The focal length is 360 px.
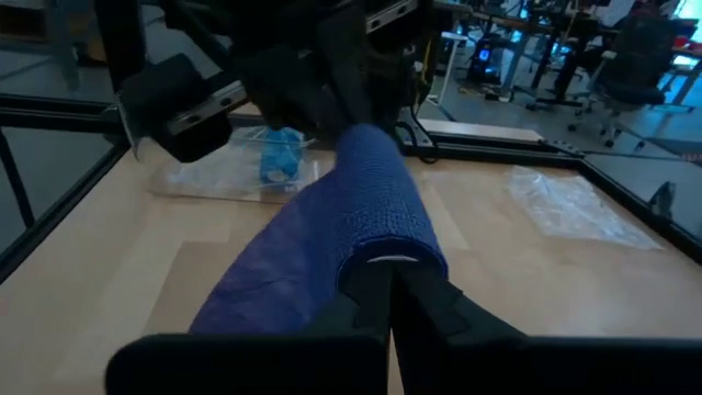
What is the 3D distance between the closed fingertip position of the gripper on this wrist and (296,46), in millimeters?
138

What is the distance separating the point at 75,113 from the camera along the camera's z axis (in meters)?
0.508

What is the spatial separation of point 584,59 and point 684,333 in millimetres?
4374

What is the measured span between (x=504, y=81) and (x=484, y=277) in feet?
15.207

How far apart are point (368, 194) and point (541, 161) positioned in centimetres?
59.6

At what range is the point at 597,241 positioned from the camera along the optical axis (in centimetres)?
44.1

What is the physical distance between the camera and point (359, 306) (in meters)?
0.067

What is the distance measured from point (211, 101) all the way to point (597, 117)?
4.615m

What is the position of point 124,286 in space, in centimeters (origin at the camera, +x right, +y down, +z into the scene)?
(-18.8, 7.2, 28.8)

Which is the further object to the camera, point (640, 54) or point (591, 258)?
point (640, 54)

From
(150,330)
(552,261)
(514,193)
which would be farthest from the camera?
(514,193)

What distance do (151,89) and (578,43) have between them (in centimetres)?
460.8

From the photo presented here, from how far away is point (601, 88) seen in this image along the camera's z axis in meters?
3.238

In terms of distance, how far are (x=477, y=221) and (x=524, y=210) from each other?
3.46 inches

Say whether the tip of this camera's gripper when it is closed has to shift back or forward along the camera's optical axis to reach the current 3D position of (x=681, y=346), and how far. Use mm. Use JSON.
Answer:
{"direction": "back", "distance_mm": 74}

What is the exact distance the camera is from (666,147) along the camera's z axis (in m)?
3.373

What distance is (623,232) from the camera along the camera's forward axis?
0.468m

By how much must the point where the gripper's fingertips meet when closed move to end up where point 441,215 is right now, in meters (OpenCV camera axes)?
(0.097, 0.002, 0.334)

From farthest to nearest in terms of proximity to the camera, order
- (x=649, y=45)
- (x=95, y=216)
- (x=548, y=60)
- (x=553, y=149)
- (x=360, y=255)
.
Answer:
1. (x=548, y=60)
2. (x=649, y=45)
3. (x=553, y=149)
4. (x=95, y=216)
5. (x=360, y=255)

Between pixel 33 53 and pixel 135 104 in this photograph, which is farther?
pixel 33 53

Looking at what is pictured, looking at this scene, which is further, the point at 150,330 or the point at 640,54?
the point at 640,54

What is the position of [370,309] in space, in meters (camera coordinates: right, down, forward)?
(0.003, 0.020, 0.066)

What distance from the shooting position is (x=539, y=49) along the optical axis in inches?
160.49

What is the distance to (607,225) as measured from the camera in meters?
0.476

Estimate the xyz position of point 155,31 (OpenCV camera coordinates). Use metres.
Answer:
(-0.265, -0.223, 0.469)

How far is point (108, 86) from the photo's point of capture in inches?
103.97

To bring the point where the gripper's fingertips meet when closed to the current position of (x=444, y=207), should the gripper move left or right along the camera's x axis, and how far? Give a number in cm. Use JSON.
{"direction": "right", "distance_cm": 10.6}
